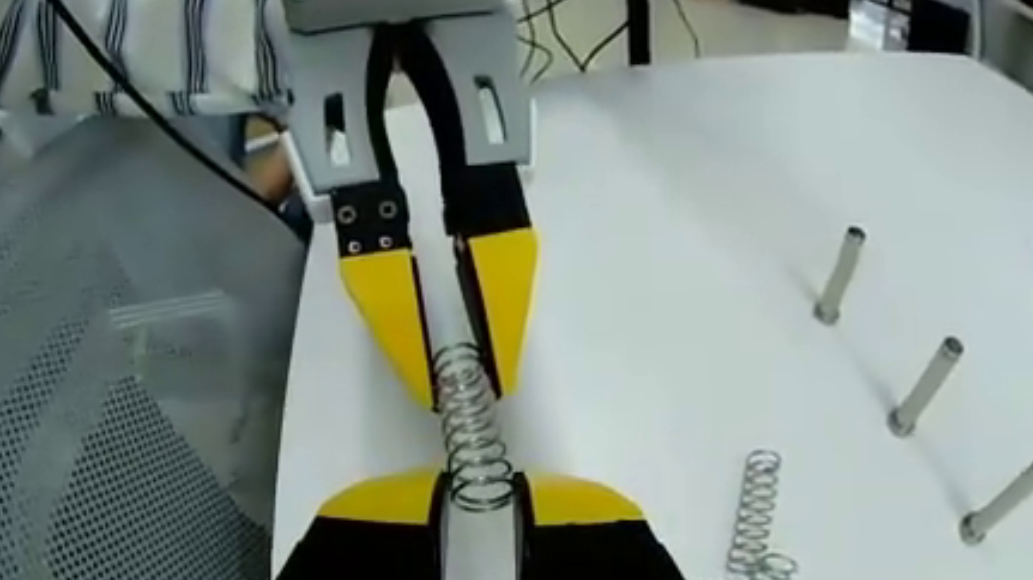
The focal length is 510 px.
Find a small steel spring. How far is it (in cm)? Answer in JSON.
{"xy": [480, 468], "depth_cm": 12.3}
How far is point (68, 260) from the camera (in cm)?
20.4
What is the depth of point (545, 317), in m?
0.276
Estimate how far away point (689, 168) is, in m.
0.376
